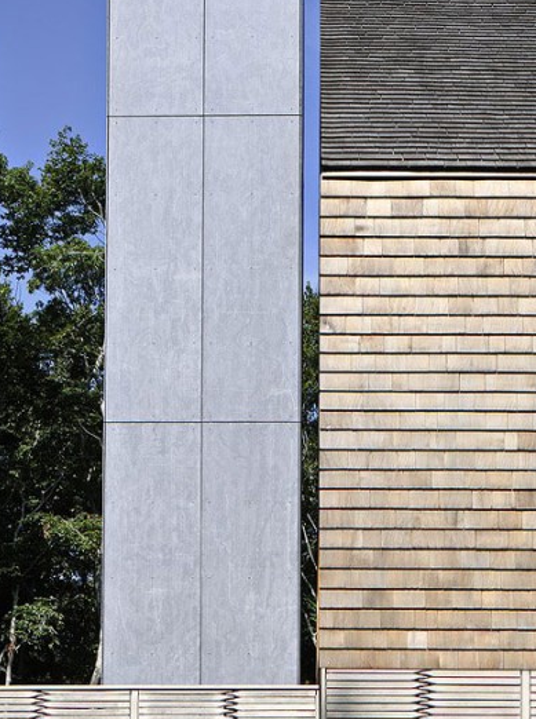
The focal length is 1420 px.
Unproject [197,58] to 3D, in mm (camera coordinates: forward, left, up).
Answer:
(10659, 512, 2195)

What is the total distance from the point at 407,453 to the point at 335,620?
1201 mm

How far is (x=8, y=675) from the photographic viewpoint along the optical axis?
20665 millimetres

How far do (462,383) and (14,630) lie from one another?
45.8 feet

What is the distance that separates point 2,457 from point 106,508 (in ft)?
41.7

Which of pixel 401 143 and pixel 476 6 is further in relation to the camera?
pixel 476 6

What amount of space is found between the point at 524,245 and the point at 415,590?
2461mm

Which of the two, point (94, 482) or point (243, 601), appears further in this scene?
point (94, 482)

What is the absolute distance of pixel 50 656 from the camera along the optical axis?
2332cm

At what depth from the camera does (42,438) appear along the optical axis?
22.7 meters

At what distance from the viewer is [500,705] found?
8.61 metres

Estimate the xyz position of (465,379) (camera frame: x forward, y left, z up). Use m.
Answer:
(9.48, -1.31, -0.13)

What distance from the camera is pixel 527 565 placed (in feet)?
30.0

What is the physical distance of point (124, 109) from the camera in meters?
10.6

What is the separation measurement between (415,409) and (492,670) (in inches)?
70.3

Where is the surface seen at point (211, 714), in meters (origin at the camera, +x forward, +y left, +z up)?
(8.77, 0.36, -2.22)

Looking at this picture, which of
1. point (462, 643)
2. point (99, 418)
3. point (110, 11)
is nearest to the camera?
point (462, 643)

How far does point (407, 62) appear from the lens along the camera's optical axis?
36.3ft

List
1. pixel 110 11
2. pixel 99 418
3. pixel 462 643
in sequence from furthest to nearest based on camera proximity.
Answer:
1. pixel 99 418
2. pixel 110 11
3. pixel 462 643

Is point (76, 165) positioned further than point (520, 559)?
Yes

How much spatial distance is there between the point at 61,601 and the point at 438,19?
45.6ft

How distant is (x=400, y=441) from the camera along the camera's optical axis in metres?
9.41

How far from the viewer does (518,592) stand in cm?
911
